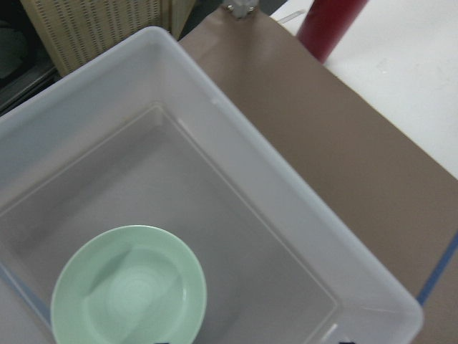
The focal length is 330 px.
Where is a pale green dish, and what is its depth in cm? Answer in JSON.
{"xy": [128, 289], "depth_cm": 31.0}
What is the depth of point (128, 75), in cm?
30.1
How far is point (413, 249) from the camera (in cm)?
36.9
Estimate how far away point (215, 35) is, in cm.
40.7
